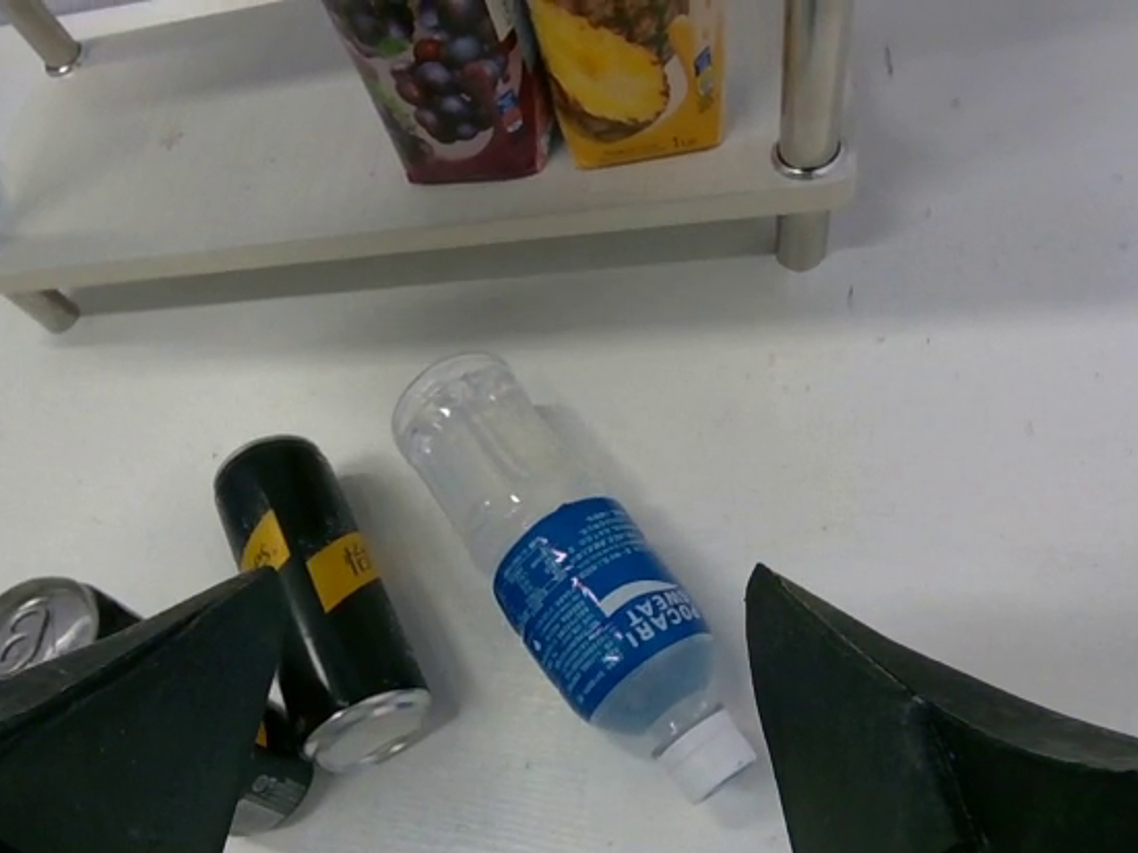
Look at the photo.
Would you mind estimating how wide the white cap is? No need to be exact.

About 28 mm, judging by the image.

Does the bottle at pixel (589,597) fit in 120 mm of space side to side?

Yes

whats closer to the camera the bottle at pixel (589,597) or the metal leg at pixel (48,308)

The nearer one is the bottle.

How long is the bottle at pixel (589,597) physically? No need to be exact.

212 mm or so.

